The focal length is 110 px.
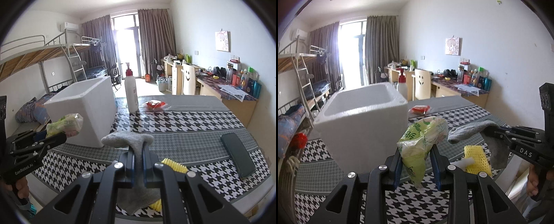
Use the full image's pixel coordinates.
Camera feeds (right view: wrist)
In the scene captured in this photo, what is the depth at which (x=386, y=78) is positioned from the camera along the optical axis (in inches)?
112.59

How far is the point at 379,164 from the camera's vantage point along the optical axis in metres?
0.212

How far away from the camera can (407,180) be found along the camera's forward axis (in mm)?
209

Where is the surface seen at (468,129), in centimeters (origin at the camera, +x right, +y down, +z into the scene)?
(9.2, 1.6, 17.3)

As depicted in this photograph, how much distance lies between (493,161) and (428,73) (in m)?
1.074

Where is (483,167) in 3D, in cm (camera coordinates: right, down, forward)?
(17.2, 12.4, 21.5)

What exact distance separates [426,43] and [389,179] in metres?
2.365

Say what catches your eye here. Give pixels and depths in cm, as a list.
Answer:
- sock (468, 131): 17.1 cm
- green tissue pack (421, 136): 10.9 cm
- white foam box (361, 120): 14.5 cm
- yellow sponge (476, 158): 24.4 cm

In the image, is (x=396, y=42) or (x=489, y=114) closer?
(x=489, y=114)

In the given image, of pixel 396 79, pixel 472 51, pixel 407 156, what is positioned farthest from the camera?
pixel 396 79

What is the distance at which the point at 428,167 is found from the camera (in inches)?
9.56

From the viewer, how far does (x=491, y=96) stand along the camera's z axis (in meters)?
1.011

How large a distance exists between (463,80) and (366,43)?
325.8 centimetres

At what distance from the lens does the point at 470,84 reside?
112.2cm

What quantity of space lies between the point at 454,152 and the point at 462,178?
0.237 m

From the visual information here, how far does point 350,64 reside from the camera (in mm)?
2699

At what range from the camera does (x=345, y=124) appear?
0.134 metres

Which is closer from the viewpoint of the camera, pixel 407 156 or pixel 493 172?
pixel 407 156
